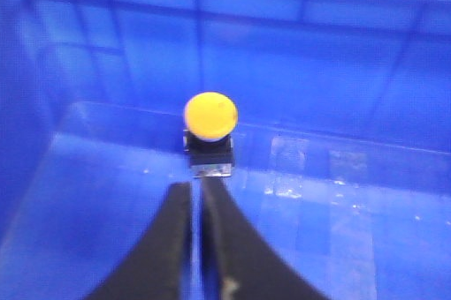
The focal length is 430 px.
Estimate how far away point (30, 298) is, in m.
0.299
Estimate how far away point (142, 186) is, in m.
0.347
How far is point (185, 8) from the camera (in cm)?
28.8
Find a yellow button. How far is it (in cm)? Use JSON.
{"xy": [210, 112], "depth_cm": 29.9}
